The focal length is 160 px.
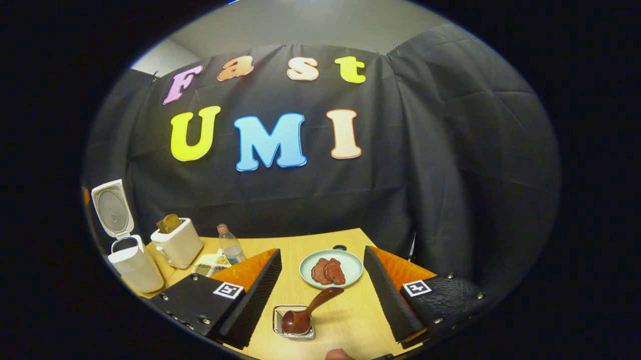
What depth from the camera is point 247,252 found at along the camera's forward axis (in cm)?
55.9

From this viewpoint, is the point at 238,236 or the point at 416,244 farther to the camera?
the point at 238,236

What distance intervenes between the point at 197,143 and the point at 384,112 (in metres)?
1.08

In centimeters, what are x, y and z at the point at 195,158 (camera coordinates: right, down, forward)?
(-66.8, -14.9, 64.5)

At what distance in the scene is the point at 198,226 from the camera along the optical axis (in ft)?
2.27

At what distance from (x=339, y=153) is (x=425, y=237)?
651 millimetres

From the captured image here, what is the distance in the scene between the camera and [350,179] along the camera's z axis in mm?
839

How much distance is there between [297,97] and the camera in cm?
73.1

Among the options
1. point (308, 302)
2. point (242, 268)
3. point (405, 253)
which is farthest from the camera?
point (405, 253)

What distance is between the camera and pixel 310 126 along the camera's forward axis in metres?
0.77

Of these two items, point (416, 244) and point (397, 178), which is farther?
point (397, 178)

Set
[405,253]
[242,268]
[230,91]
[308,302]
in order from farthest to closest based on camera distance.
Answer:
[405,253]
[230,91]
[308,302]
[242,268]

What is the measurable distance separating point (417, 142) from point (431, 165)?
165mm

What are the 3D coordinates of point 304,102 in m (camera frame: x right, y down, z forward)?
(-0.093, -0.482, 0.743)

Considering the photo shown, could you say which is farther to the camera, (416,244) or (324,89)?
(324,89)

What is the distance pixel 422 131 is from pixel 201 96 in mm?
1260

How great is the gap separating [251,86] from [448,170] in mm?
1109

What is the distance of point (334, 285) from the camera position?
1.207ft

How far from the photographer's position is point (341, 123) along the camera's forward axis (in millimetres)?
794

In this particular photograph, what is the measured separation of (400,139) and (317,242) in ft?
2.41

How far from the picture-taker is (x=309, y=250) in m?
0.58

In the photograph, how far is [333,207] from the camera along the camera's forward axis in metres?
0.84

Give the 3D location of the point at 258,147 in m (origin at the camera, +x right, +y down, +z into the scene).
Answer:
(-0.313, -0.200, 0.730)
